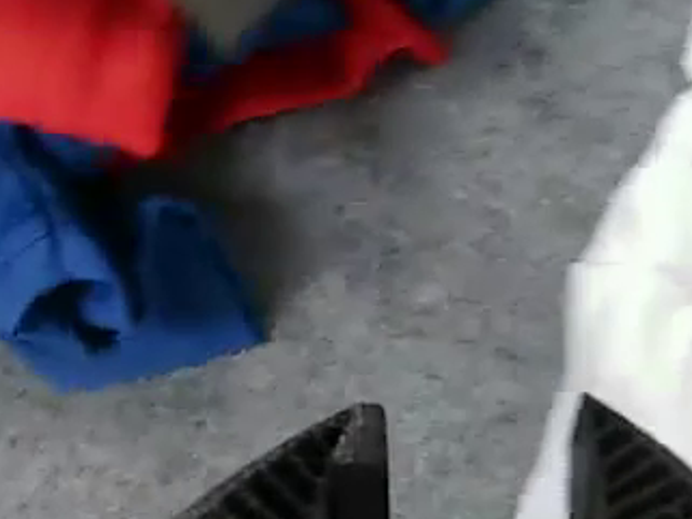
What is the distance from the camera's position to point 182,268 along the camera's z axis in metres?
0.22

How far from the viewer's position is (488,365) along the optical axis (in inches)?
8.77

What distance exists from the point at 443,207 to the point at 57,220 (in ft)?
0.28

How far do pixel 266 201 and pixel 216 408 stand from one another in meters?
0.05

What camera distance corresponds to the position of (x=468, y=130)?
0.754 ft

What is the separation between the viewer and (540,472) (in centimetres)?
21.7

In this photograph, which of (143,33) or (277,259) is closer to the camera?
(143,33)

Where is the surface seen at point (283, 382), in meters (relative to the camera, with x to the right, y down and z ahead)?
(-0.014, 0.028, 0.229)

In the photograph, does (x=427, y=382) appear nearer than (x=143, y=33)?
No

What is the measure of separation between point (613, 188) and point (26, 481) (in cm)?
15.2

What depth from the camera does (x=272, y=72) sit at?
0.741 ft

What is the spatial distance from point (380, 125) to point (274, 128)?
25 millimetres

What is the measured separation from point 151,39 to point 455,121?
8.0 cm

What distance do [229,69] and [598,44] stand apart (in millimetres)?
86

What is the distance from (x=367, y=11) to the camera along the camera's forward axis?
0.22 metres

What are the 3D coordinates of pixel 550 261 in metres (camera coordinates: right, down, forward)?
(0.047, 0.001, 0.224)

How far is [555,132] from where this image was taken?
22.7 cm

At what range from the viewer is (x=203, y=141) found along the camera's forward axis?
0.782ft

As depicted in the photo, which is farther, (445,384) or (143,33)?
(445,384)

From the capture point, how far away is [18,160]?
19.2 cm

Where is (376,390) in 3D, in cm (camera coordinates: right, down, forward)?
(0.7, 3.0, 22.5)
